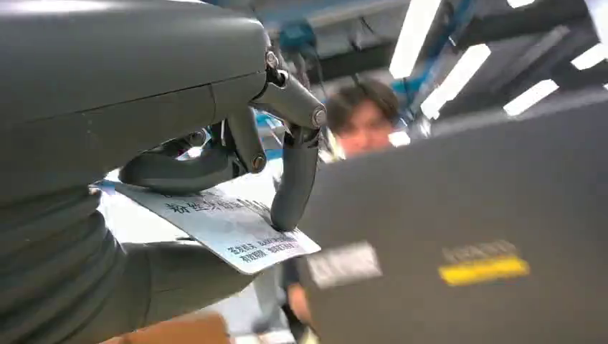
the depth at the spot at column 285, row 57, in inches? Approx. 81.7in.
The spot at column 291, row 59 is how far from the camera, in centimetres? Approx. 208.4cm.
